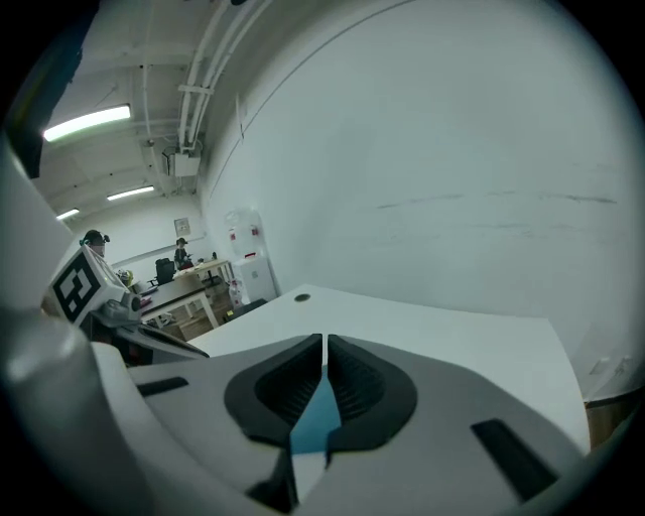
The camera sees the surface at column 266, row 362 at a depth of 6.3 centimetres.
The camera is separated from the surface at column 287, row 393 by 6.4 centimetres.
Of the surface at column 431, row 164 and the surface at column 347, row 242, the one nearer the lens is the surface at column 431, row 164.
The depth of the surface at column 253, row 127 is 104.3 centimetres.
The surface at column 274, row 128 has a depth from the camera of 87.5 centimetres.
